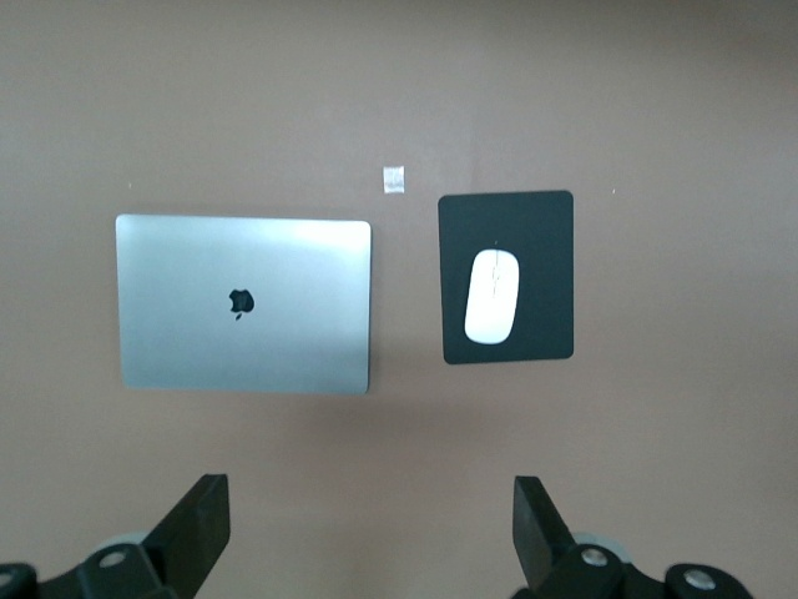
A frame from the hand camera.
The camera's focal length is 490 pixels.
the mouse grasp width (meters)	0.059
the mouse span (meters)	0.115
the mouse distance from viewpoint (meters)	0.589
